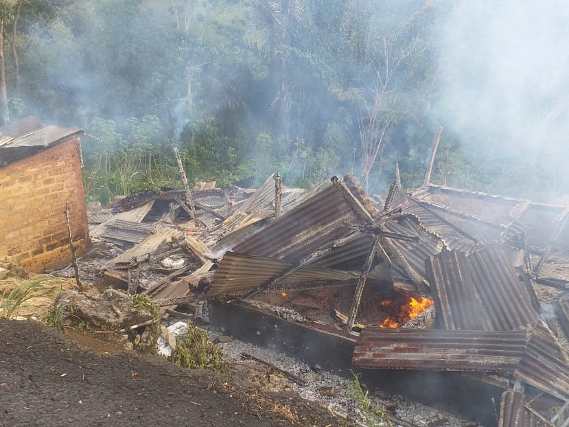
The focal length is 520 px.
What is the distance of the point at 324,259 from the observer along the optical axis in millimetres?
7038

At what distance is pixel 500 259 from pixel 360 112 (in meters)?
13.0

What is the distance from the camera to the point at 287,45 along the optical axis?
63.4 feet

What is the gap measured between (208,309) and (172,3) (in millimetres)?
17581

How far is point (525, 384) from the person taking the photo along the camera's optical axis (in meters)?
5.47

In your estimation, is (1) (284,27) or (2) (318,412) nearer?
(2) (318,412)

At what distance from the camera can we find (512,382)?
5.51 m

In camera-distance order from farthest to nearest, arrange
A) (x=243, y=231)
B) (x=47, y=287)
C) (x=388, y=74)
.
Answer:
(x=388, y=74) > (x=243, y=231) > (x=47, y=287)

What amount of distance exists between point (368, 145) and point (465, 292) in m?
13.3

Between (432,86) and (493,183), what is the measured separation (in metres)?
3.89

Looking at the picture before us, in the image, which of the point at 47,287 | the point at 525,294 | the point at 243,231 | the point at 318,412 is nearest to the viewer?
the point at 318,412

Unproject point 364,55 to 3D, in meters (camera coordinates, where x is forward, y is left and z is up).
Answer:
(18.63, -2.80, 5.57)

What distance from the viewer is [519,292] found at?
6738mm

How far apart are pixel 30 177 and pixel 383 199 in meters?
8.32

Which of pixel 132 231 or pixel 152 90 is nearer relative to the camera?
pixel 132 231

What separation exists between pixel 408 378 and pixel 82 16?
823 inches

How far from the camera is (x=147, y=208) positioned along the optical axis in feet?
43.3

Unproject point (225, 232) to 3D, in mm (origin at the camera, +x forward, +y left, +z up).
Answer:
(11625, 1328, -422)

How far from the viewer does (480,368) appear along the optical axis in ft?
18.2

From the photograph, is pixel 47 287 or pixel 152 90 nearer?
pixel 47 287

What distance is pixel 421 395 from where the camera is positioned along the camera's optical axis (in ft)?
19.9

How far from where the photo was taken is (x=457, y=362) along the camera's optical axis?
5.65 metres

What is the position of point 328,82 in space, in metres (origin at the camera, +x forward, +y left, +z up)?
(19.19, -1.58, 4.79)
